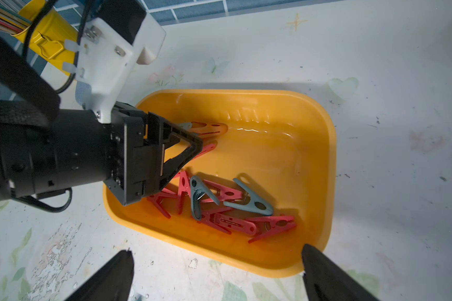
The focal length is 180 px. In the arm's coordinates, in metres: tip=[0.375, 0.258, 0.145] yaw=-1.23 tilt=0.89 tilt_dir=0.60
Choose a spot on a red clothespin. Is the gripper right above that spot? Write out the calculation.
Red clothespin: at (238, 224)
Going straight down, the gripper lands at: (242, 243)
Error right in the image ≈ -0.006 m
Error up in the image ≈ 0.018 m
Image right, in the arm's axes = (cos(yaw), sin(yaw)) = (cos(-1.23), sin(-1.23)) = (0.334, -0.942)
Image up, in the arm's axes = (-sin(yaw), cos(yaw)) = (0.942, 0.334)
Move = error right × image right + error up × image up = -0.006 × (0.334, -0.942) + 0.018 × (0.942, 0.334) = (0.015, 0.012) m
Target = tip + move = (0.375, 0.258) + (0.015, 0.012) = (0.390, 0.270) m
Distance to move = √(0.015² + 0.012²) = 0.019 m
Lined up (within 0.02 m)? 0.019 < 0.02, so yes
